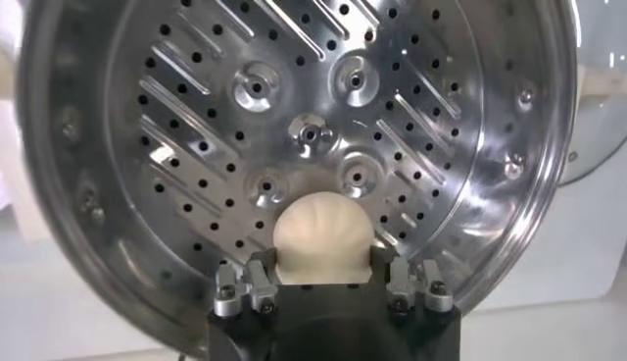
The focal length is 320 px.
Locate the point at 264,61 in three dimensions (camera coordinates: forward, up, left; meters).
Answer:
(0.220, 0.085, 0.035)

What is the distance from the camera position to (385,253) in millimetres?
222

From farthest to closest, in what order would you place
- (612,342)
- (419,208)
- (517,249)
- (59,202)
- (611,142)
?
(612,342)
(611,142)
(419,208)
(517,249)
(59,202)

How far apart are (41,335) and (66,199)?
1.130ft

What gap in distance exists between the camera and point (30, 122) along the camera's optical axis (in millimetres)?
177

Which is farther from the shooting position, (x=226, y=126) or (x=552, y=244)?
(x=552, y=244)

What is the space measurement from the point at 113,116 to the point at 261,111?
3.72 inches

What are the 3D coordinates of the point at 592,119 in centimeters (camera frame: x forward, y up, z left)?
(44.4, 9.3, -38.5)

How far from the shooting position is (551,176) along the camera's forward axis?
22.6 cm

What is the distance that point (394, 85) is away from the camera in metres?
0.239

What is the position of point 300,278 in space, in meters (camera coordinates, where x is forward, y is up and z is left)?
(0.228, -0.065, 0.011)

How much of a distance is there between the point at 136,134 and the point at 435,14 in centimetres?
23.1

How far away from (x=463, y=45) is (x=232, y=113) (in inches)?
6.93

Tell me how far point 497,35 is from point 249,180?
20.9 cm

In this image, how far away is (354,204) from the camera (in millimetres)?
239

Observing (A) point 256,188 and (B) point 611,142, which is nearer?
(A) point 256,188

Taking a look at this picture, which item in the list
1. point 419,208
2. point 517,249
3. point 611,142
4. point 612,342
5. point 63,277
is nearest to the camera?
point 517,249

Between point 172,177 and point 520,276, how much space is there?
0.542 m

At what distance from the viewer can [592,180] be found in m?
0.482

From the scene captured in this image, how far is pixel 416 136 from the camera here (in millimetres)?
253

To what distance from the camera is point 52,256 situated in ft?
1.268

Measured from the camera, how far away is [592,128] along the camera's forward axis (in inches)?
17.70

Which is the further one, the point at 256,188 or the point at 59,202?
the point at 256,188
